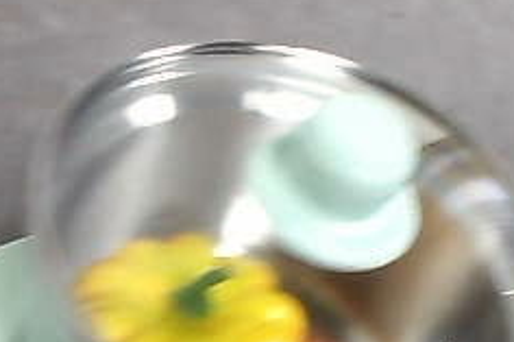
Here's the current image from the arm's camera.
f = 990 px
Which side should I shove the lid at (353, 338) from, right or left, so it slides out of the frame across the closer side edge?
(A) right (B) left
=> B
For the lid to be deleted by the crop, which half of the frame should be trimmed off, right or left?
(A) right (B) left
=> A
